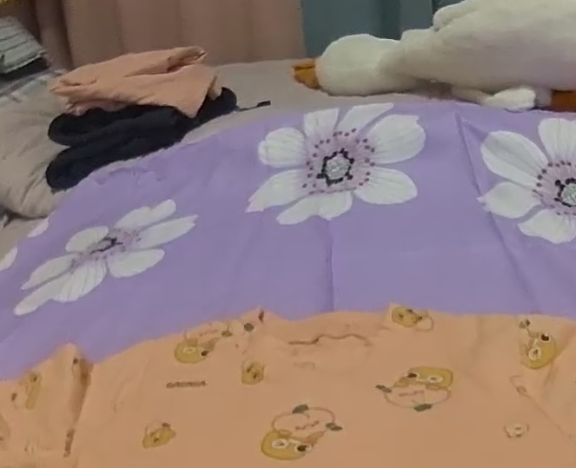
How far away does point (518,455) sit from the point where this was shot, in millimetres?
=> about 245 mm
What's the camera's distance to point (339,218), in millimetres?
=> about 611 mm
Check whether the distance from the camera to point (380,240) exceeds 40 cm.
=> yes
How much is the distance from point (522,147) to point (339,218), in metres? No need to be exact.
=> about 0.24 m
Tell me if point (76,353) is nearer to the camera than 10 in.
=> no
